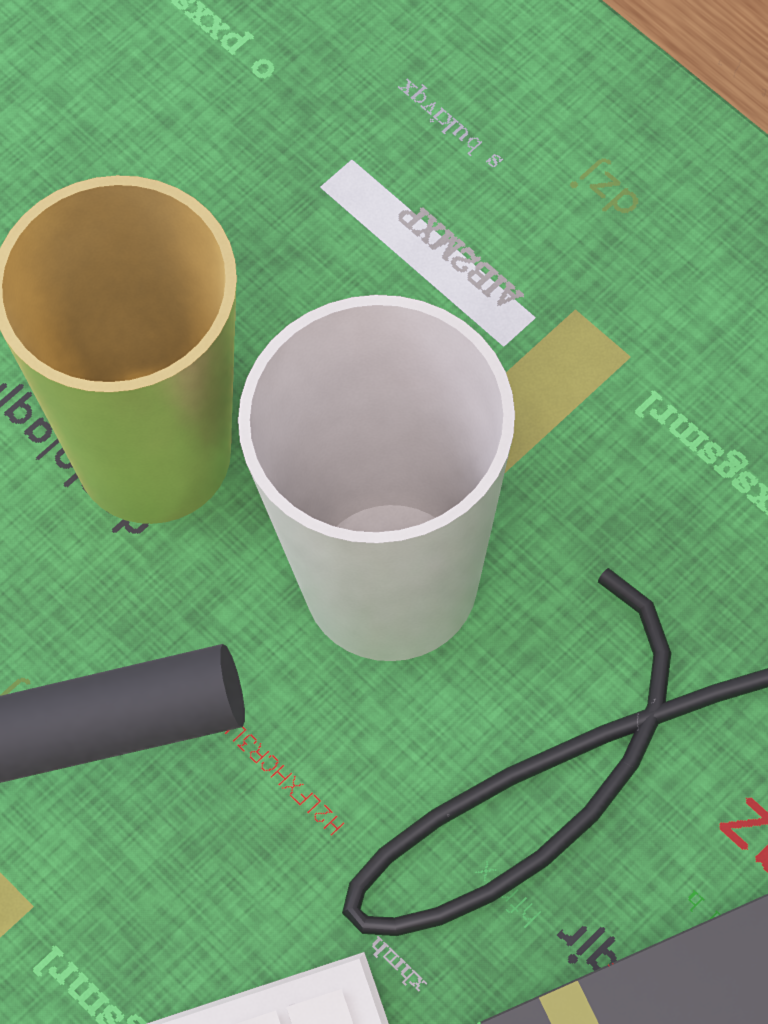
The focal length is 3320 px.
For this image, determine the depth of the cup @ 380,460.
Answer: About 96.9 cm.
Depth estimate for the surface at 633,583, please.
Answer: About 98.2 cm.
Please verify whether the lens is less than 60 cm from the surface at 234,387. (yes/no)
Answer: No.
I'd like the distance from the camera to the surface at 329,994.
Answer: About 91.6 cm.
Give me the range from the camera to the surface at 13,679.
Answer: About 97.7 cm.
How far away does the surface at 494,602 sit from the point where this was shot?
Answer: About 98.1 cm.
